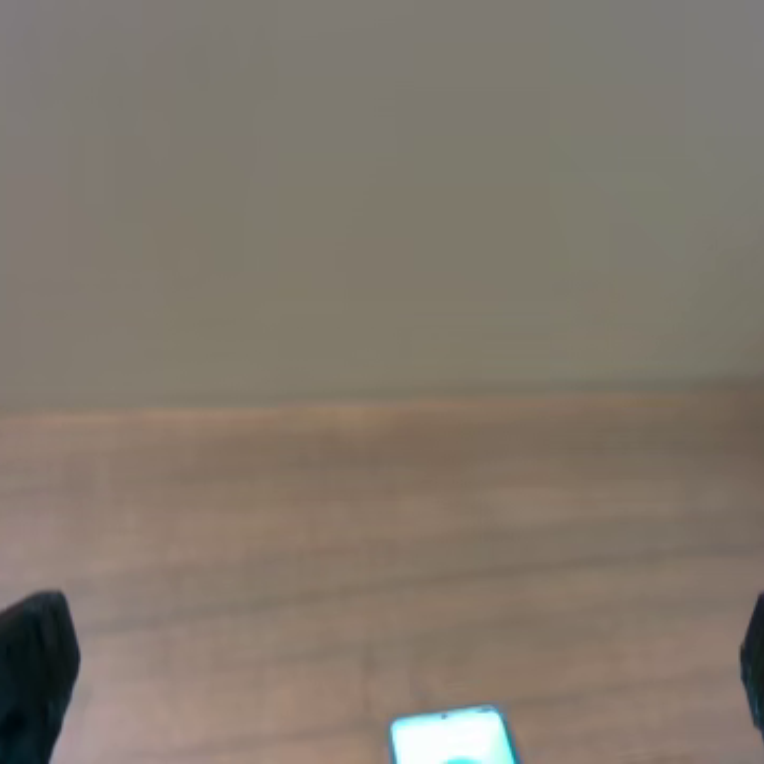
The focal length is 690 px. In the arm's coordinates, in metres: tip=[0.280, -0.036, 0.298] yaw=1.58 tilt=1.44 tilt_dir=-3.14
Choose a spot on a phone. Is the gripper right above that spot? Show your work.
Phone: pixel (421, 733)
Going straight down, the gripper lands: below the image
Error right in the image ≈ 0.032 m
Error up in the image ≈ 0.162 m
Image right, in the arm's axes = (cos(yaw), sin(yaw)) = (cos(1.58), sin(1.58)) = (-0.009, 1.000)
Image up, in the arm's axes = (-sin(yaw), cos(yaw)) = (-1.000, -0.009)
Move = error right * image right + error up * image up = 0.032 * (-0.009, 1.000) + 0.162 * (-1.000, -0.009) = (-0.162, 0.031) m
New position = tip + move = (0.280, -0.036) + (-0.162, 0.031) = (0.118, -0.005) m
Distance to move = sqrt((-0.162)^2 + 0.031^2) = 0.165 m
Lined up (within 0.02 m)? 0.165 >= 0.02, so no
